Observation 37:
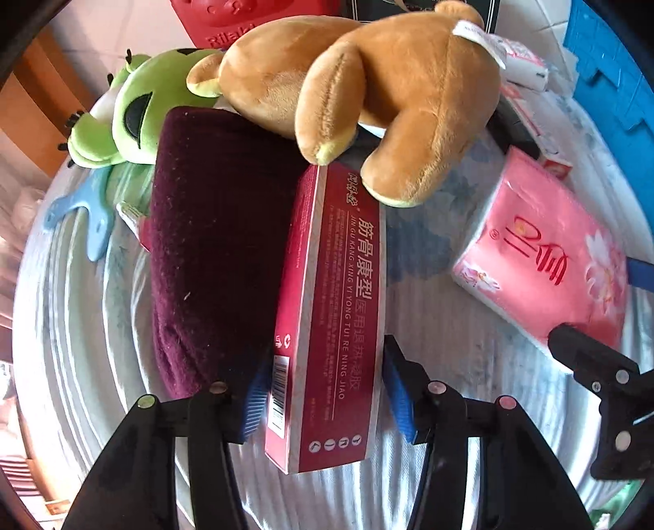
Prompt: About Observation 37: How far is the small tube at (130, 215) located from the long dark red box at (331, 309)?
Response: Approximately 19.9 centimeters.

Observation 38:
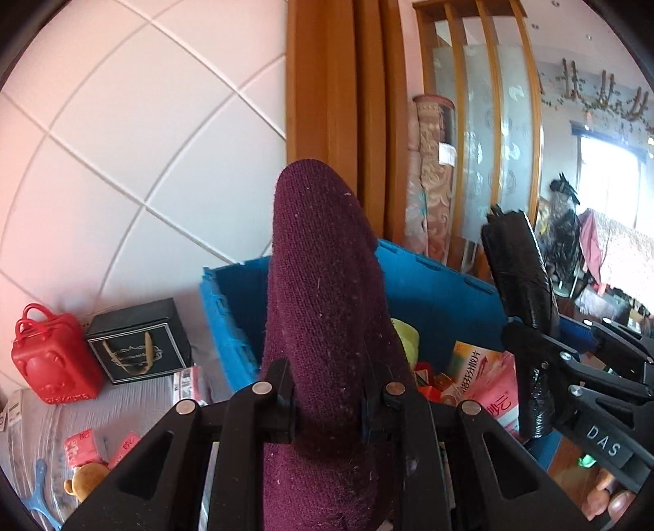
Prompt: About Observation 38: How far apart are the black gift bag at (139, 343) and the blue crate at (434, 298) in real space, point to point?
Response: Straight line: 66.5 centimeters.

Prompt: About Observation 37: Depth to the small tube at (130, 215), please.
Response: The camera is 16.9 centimeters from the small tube at (130, 215).

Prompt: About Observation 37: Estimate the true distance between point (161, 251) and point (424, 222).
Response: 14.2 centimeters

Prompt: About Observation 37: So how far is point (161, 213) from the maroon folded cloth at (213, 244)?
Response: Approximately 3.5 centimeters.

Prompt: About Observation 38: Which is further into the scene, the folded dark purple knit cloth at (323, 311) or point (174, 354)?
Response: Point (174, 354).

